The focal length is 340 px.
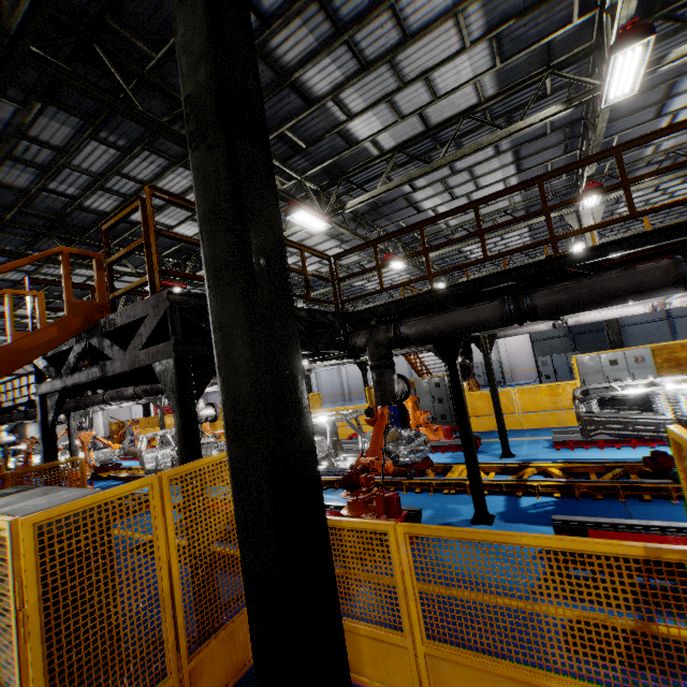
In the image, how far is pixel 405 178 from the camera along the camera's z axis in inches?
384

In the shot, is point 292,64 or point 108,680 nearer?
point 108,680

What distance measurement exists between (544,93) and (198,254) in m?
13.1

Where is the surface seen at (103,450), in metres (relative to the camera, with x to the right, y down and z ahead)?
(-12.21, 5.44, 17.48)

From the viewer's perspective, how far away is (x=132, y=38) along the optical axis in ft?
19.2

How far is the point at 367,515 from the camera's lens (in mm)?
5801

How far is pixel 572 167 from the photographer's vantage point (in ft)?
17.3

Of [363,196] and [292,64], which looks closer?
[292,64]

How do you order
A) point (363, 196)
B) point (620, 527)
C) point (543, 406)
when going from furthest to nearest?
point (543, 406) → point (363, 196) → point (620, 527)

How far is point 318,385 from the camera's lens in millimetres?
39250

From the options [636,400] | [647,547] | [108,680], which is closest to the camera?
[647,547]

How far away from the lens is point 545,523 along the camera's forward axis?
559 centimetres

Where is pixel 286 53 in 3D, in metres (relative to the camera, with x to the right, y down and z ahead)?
(-1.11, -5.60, 6.63)

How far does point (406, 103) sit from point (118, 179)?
7.90 metres

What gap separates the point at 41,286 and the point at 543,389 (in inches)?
849

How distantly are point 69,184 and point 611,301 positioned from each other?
12.5 m

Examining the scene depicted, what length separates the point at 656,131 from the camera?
15.6 feet

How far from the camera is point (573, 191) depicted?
1457cm

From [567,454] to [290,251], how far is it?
13413 mm

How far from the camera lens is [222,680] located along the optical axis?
3418mm

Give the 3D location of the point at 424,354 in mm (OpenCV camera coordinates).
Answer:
(7742, 1077, 32812)

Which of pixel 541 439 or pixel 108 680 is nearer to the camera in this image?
pixel 108 680

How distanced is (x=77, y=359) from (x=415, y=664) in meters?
5.69
